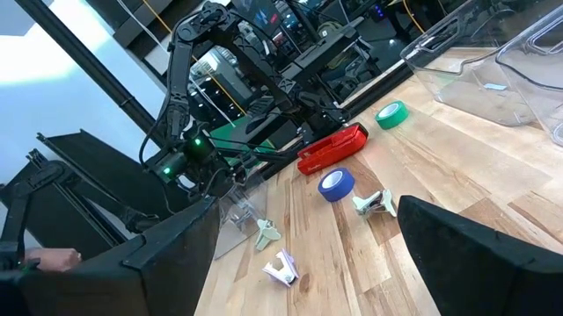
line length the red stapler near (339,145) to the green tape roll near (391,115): 116 millimeters.
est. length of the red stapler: 172 millimeters.
